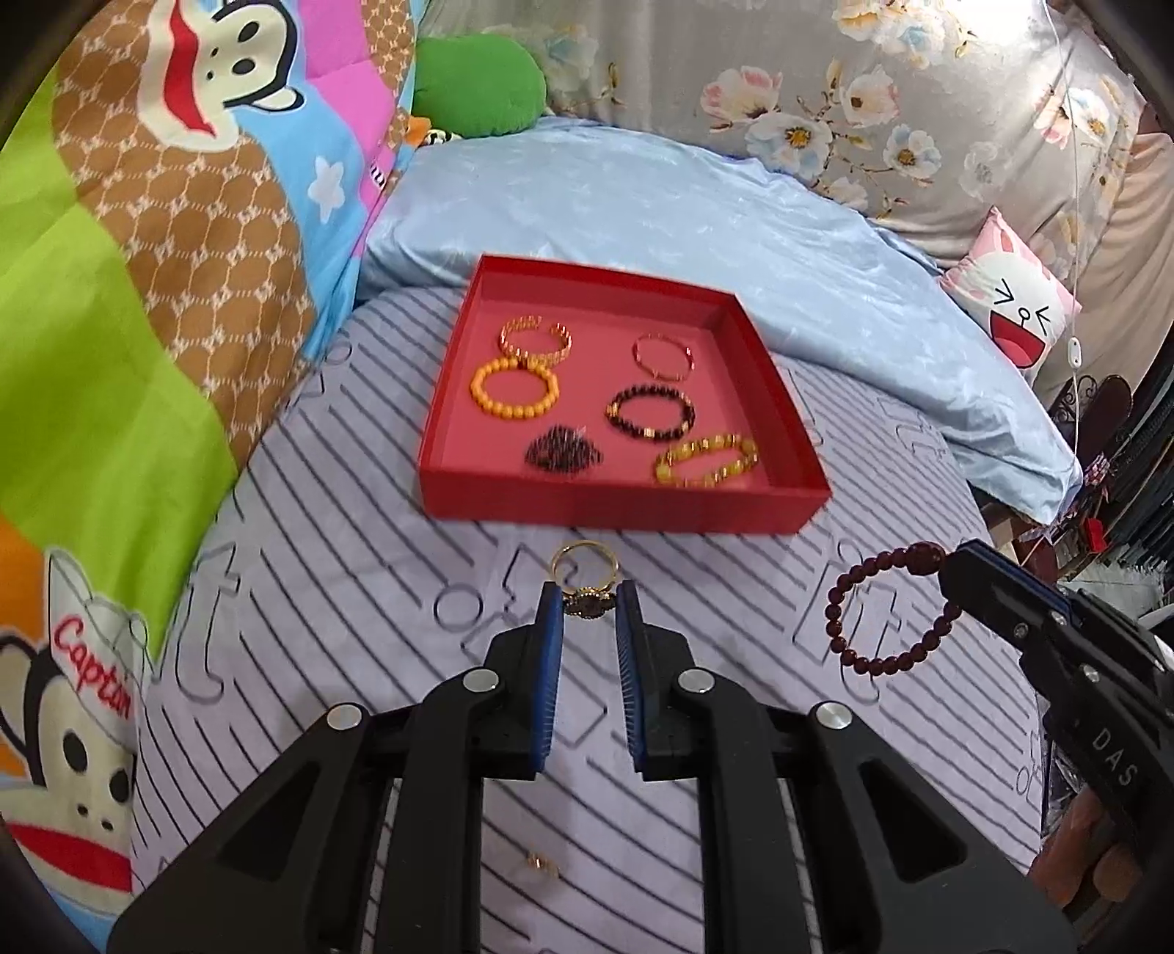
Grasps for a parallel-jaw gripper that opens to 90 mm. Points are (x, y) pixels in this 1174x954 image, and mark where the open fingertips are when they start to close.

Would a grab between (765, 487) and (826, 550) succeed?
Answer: Yes

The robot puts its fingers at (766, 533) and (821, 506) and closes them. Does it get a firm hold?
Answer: No

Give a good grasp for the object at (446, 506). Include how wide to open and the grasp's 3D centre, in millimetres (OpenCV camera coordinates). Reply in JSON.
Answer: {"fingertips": [[438, 361], [475, 363]], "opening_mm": 27, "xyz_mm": [-92, -82, 305]}

